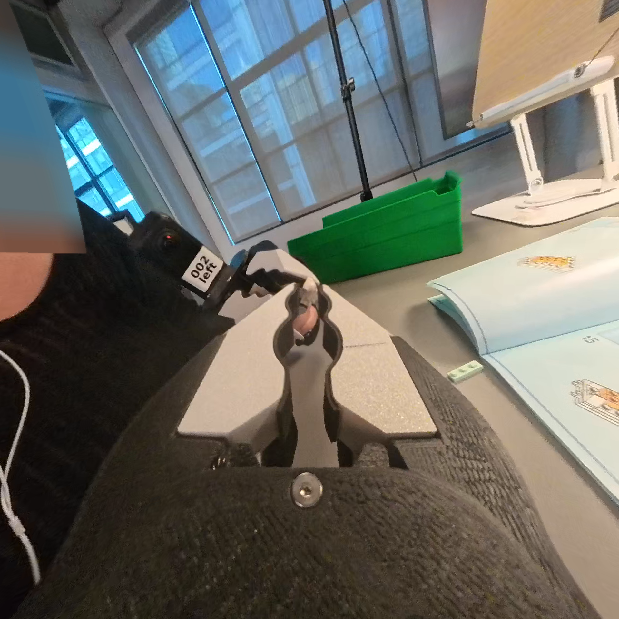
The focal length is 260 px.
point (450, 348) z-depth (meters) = 0.224
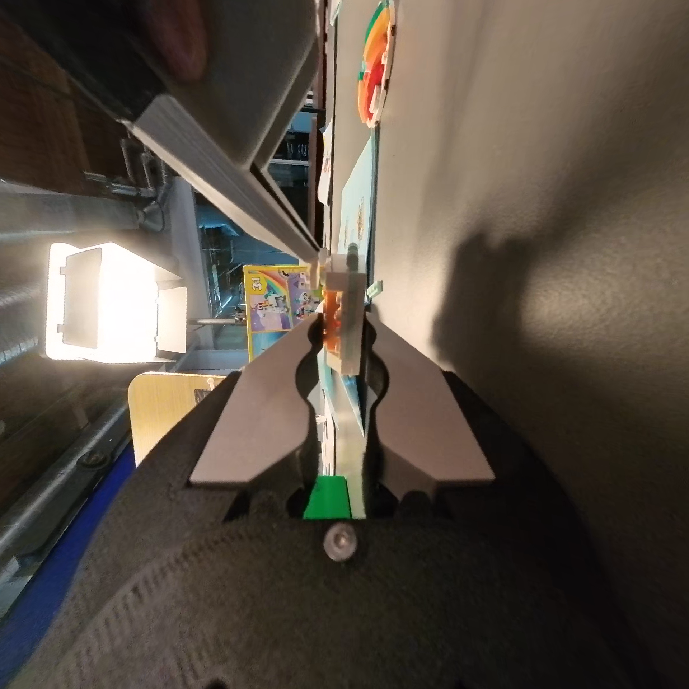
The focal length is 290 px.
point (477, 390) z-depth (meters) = 0.094
